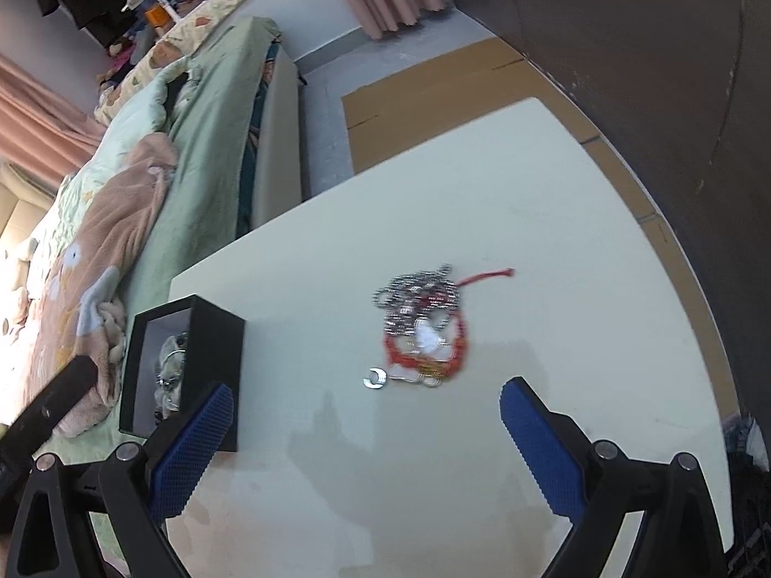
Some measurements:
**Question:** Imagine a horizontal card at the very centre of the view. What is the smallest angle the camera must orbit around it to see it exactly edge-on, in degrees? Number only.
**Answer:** 56

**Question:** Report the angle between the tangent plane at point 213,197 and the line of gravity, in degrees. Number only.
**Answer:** 0

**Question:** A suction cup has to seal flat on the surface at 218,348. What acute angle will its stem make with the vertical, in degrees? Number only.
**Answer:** 87

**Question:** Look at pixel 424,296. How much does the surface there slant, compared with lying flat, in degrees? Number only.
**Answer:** 4

